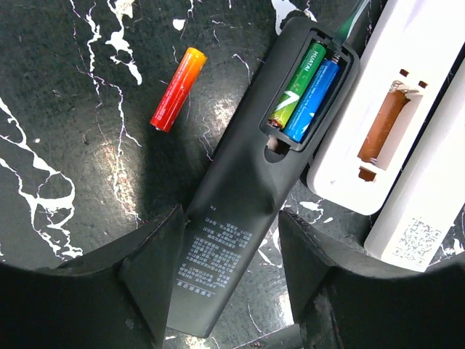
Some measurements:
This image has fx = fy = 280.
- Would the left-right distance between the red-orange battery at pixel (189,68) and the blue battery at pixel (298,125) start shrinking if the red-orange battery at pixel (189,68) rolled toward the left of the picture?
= no
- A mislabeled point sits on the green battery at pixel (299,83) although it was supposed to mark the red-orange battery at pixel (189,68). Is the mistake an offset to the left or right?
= right
